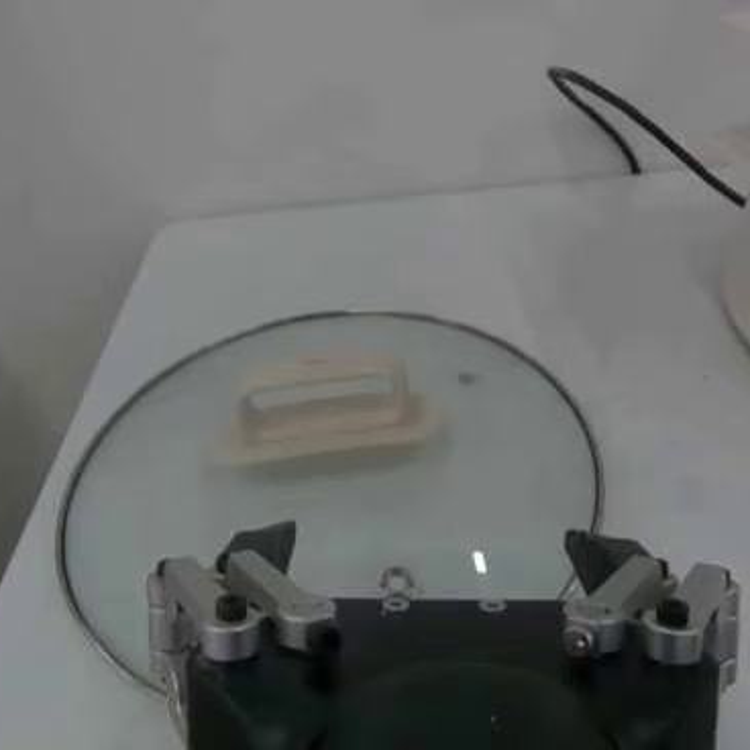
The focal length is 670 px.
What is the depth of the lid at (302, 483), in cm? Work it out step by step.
True size ≈ 28.0 cm
Endpoints: (59, 537), (585, 422)
Size in the image = sqrt((585 - 59)^2 + (537 - 422)^2) = 538 px
Distance = focal length * true size / size in the image = 670 * 28.0 / 538 = 34.9 cm
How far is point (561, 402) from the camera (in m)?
0.387
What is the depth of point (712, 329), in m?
0.441
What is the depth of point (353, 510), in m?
0.334
